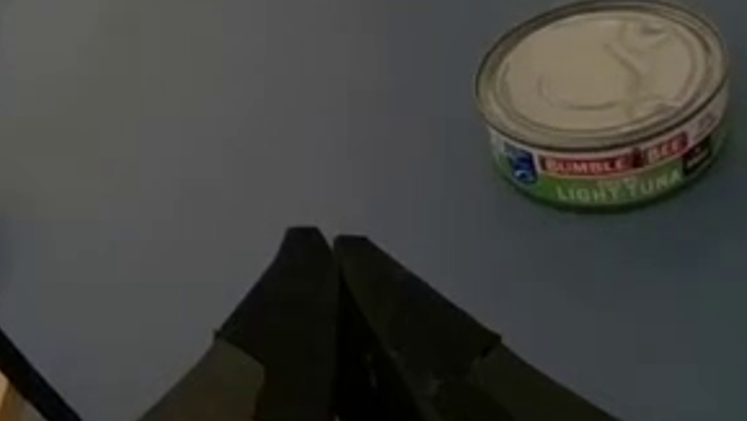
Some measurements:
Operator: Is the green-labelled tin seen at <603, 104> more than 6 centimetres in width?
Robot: Yes.
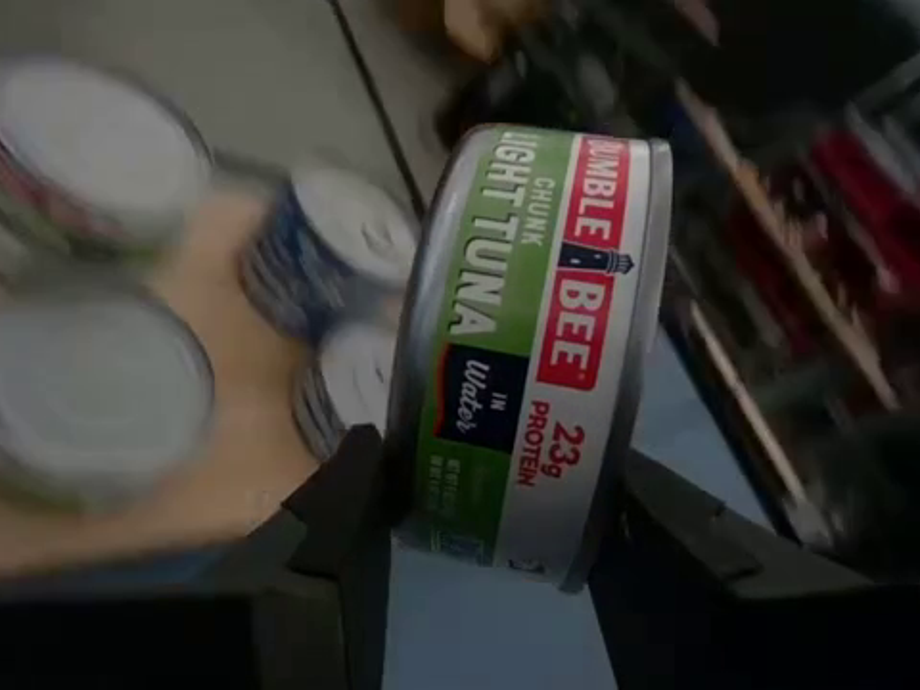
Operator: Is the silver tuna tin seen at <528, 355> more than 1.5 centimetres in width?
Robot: Yes.
